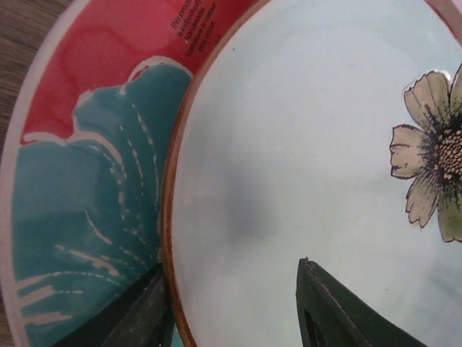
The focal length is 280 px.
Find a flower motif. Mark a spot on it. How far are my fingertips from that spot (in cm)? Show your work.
Where the fingertips would meet: at (235, 279), depth ≈ 9.5 cm
Flower motif: at (427, 152), depth ≈ 15.6 cm
Ahead = object depth − fingertip depth = 15.6 − 9.5 = 6.1 cm
Right of the fingertips ≈ 10.7 cm
Down from the fingertips ≈ -4.8 cm
Total distance = √(ahead² + right² + down²) = √(6.1² + 10.7² + (-4.8)²) = 13.2 cm
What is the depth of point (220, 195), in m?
0.102
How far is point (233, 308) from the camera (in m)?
0.105
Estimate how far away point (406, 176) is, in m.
0.152
